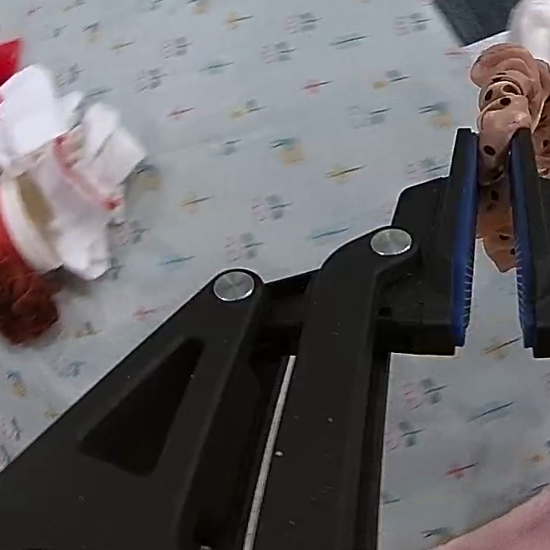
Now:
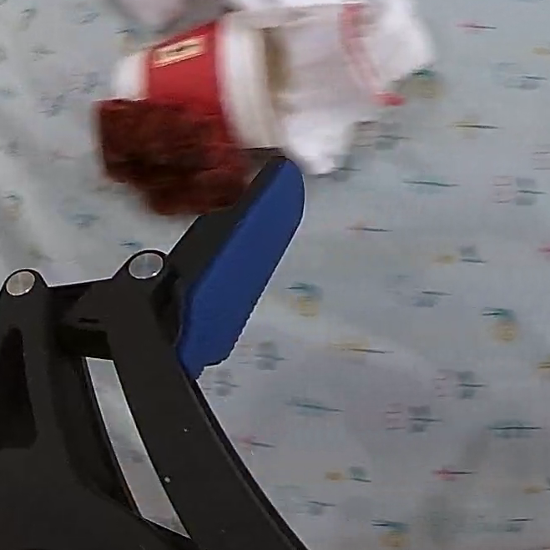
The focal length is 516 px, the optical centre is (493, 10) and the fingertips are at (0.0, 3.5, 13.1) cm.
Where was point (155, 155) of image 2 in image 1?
out of view
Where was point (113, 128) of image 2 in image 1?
out of view
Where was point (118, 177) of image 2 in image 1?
out of view
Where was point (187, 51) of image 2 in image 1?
out of view
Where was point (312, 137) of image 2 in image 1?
[79, 250]
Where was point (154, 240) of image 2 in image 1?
[22, 365]
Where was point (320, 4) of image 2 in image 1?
[45, 143]
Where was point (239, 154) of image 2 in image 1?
[35, 280]
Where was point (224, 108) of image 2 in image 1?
[16, 247]
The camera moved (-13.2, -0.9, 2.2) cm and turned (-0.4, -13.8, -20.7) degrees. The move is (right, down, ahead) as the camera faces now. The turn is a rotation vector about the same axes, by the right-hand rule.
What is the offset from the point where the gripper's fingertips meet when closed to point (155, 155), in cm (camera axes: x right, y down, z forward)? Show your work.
Same point in image 1: out of view, so can't triangulate
Estimated depth ≈ 19.2 cm
Right of the camera ≈ -15.5 cm
Down from the camera ≈ 6.6 cm
Offset = (right, down, depth) - fingertips = (-15.5, 6.6, 19.2) - (0.0, 3.5, 13.1) = (-15.5, 3.1, 6.1) cm
Between the fingers? no
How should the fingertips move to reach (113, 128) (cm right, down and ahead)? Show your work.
Same point in image 1: out of view, so can't triangulate
Estimated depth ≈ 18.8 cm
Right of the camera ≈ -17.8 cm
Down from the camera ≈ 5.5 cm
Offset = (right, down, depth) - fingertips = (-17.8, 5.5, 18.8) - (0.0, 3.5, 13.1) = (-17.8, 2.0, 5.7) cm
Between the fingers? no
